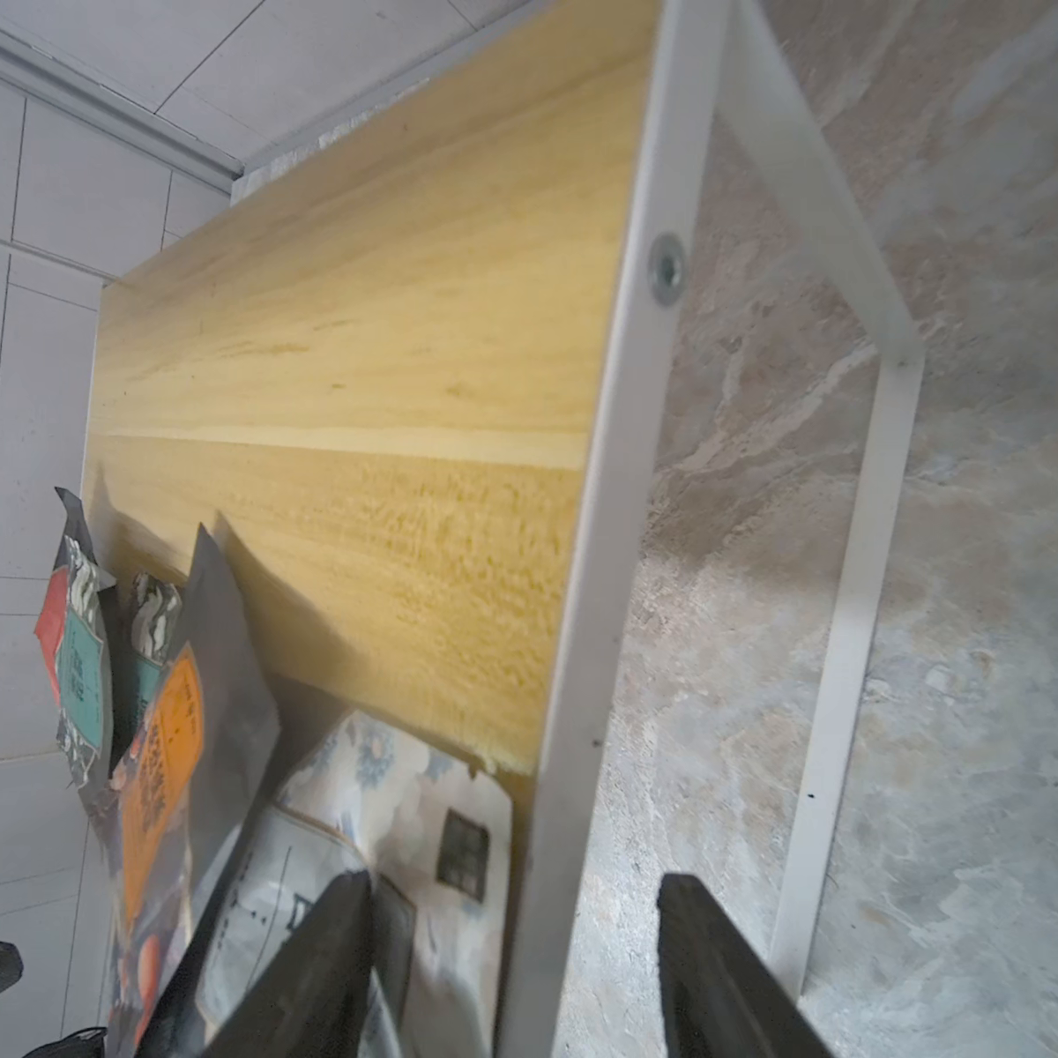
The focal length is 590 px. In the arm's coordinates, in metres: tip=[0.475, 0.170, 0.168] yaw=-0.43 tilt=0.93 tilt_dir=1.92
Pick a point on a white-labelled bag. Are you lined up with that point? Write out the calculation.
White-labelled bag: pixel (351, 786)
Spot straight below the gripper: (516, 899)
Offset right in the image ≈ -0.018 m
Offset up in the image ≈ 0.016 m
Image right, in the arm's axes = (cos(yaw), sin(yaw)) = (cos(-0.43), sin(-0.43)) = (0.909, -0.417)
Image up, in the arm's axes = (-sin(yaw), cos(yaw)) = (0.417, 0.909)
Move = offset right × image right + offset up × image up = -0.018 × (0.909, -0.417) + 0.016 × (0.417, 0.909) = (-0.010, 0.022) m
Goal = tip + move = (0.475, 0.170) + (-0.010, 0.022) = (0.465, 0.192) m
Length of the move = √((-0.010)² + 0.022²) = 0.024 m
Lined up (within 0.02 m)? 0.024 ≥ 0.02, so no
